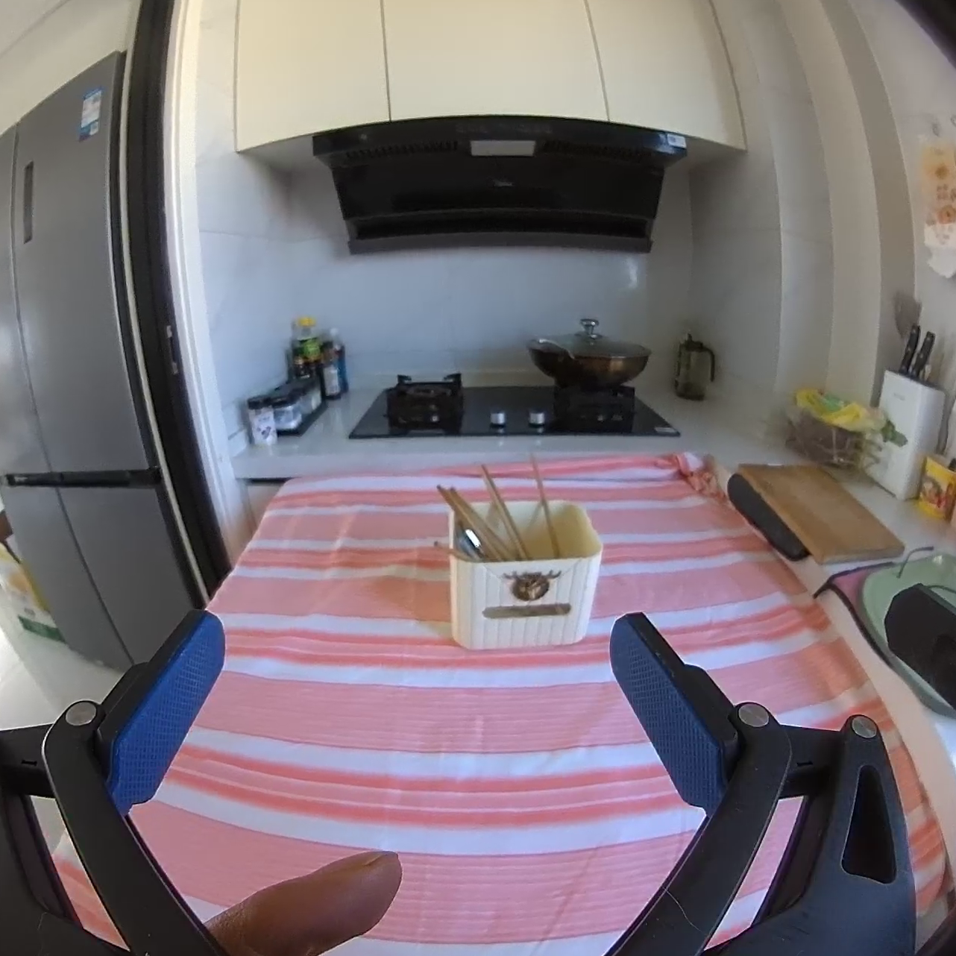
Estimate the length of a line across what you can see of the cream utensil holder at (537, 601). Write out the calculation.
True size ~ 15.6 cm
Opposite edges: (450, 577), (599, 571)
Apparent size = sqrt((599 - 450)**2 + (577 - 571)**2) = 149 px
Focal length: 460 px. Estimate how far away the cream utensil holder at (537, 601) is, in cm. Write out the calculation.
Distance = focal length * true size / apparent size = 460 * 15.6 / 149 = 48.2 cm
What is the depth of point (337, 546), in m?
0.71
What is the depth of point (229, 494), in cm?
95.4
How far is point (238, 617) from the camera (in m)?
0.56
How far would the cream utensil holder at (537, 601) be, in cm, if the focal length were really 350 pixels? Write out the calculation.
Distance = focal length * true size / apparent size = 350 * 15.6 / 149 = 36.6 cm
